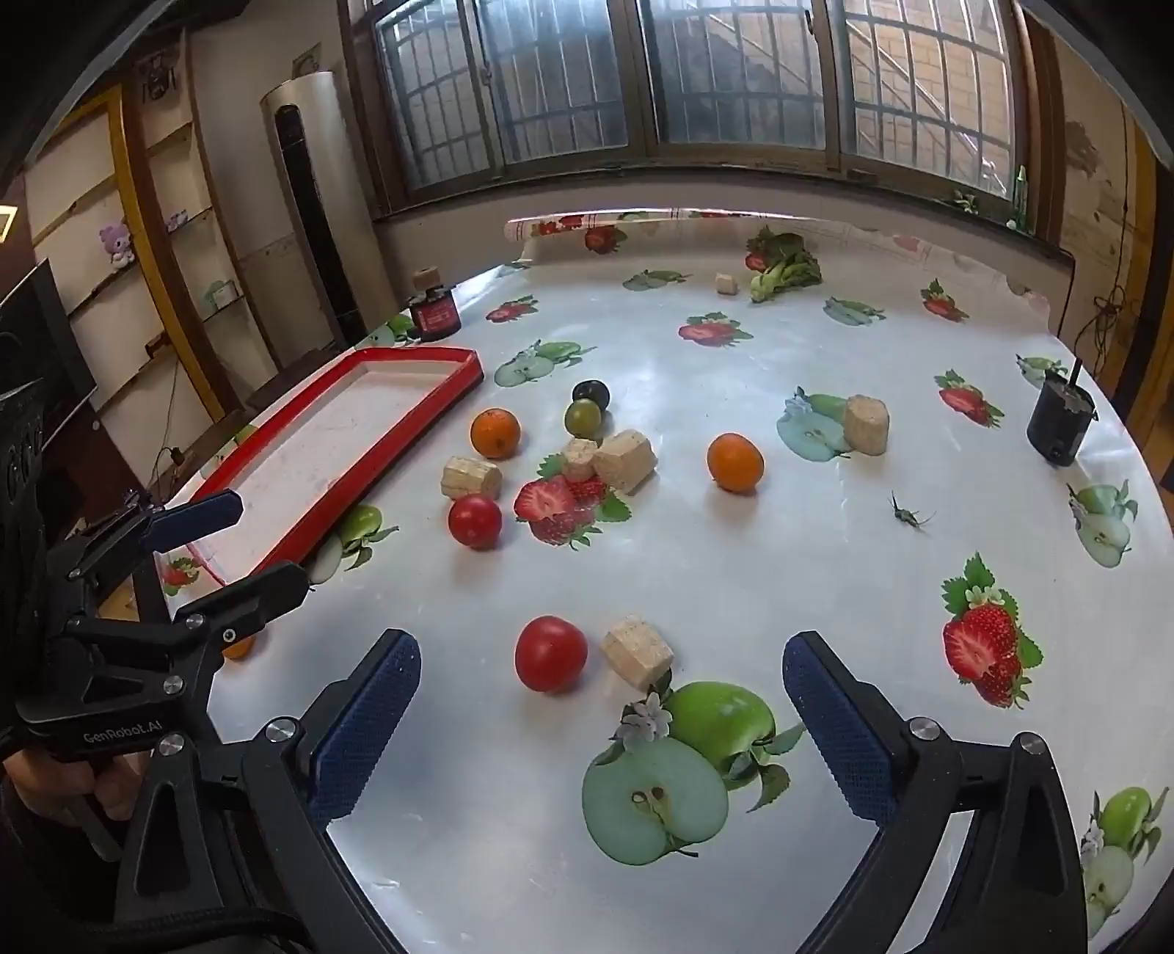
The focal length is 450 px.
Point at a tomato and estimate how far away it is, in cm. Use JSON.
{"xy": [552, 647], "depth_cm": 18.2}
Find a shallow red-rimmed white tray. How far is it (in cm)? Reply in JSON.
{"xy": [344, 428], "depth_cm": 38.8}
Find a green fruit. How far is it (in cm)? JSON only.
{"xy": [658, 800], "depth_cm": 15.3}
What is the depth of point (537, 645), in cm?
18.3
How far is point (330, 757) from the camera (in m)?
0.06
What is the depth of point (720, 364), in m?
0.37
